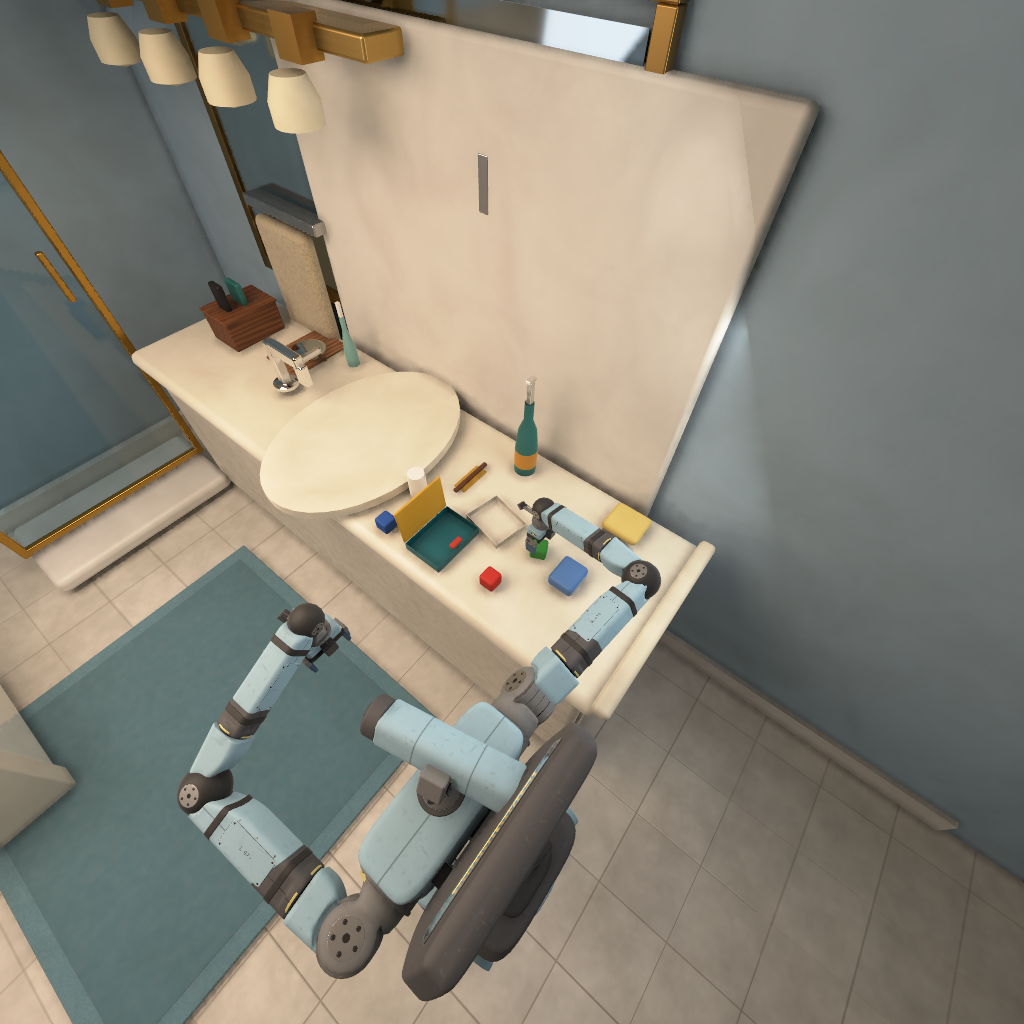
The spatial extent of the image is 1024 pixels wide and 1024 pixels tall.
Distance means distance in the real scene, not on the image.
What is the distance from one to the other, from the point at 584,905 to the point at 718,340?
6.914ft

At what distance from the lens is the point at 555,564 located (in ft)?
5.78

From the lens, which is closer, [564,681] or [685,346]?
[564,681]

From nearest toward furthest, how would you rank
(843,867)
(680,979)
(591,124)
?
(591,124)
(680,979)
(843,867)

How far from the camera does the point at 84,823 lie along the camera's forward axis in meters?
2.01

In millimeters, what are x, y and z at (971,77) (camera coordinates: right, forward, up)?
(765, 819, 723)

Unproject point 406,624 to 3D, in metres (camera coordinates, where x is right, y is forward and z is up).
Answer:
(-0.543, 2.530, -0.579)

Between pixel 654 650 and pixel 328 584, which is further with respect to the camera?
pixel 328 584

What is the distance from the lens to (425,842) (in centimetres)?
96.1

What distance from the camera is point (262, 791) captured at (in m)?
2.10

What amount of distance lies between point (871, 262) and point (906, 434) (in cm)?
43.6

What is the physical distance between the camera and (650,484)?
1833mm

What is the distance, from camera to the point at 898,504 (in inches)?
53.06

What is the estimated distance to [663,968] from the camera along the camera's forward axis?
1.82 metres

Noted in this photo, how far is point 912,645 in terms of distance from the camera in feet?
5.29

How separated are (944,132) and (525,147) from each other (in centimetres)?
90.9

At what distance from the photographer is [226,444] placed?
2.51m

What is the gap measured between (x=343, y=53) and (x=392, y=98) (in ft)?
0.60

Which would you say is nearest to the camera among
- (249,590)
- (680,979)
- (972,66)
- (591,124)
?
(972,66)

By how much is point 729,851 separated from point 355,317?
2898 millimetres

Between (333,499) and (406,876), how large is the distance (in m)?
1.26

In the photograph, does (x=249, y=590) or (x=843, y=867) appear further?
(x=249, y=590)

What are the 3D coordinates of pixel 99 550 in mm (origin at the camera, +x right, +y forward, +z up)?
(-2241, 2672, -209)
